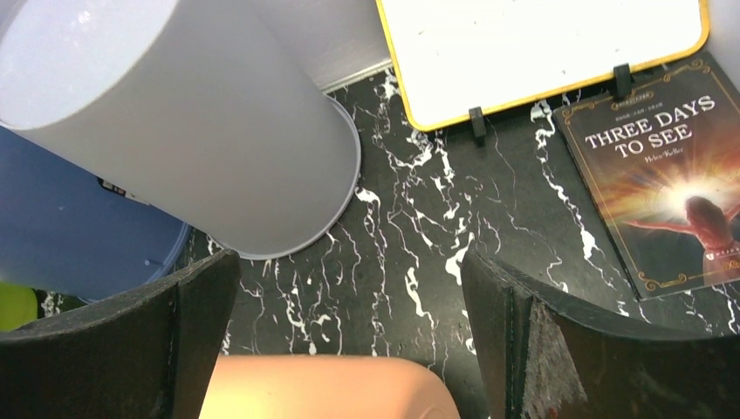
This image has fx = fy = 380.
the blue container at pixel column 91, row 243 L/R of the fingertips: left
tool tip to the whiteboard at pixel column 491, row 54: 0.342 m
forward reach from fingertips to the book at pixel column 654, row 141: 0.200 m
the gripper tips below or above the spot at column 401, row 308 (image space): above
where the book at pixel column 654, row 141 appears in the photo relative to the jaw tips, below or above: above
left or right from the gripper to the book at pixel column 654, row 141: right
